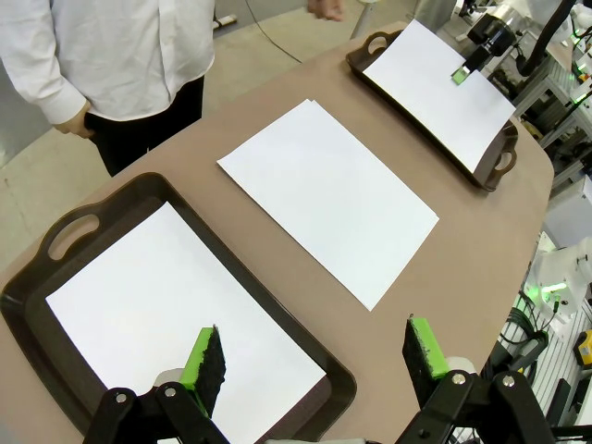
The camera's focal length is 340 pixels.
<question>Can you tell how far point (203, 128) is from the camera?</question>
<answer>about 48.3 cm</answer>
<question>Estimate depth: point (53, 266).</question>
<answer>about 34.6 cm</answer>
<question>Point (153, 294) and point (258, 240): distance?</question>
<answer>about 15.3 cm</answer>
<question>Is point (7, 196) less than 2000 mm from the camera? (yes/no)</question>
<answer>yes</answer>
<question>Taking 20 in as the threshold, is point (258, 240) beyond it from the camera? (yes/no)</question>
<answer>no</answer>
